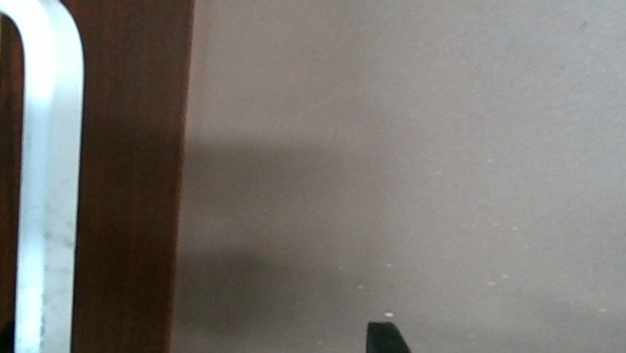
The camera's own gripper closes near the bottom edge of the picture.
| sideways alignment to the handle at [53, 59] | Left: 29 mm |
